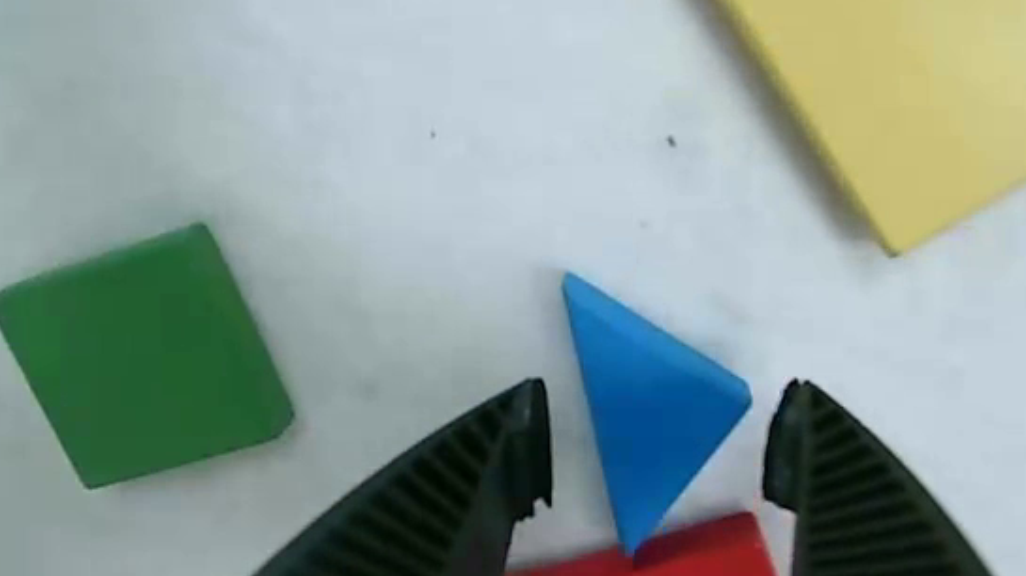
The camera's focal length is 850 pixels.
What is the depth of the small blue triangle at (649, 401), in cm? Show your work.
Physical size ≈ 2.4 cm
Edges: (590, 415), (744, 380)
Size in the image = sqrt((744 - 590)^2 + (415 - 380)^2) = 158 px
Depth = focal length * physical size / size in the image = 850 * 2.4 / 158 = 12.9 cm
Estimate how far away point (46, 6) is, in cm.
12.4
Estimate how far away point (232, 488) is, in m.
0.147
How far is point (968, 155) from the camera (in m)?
0.116
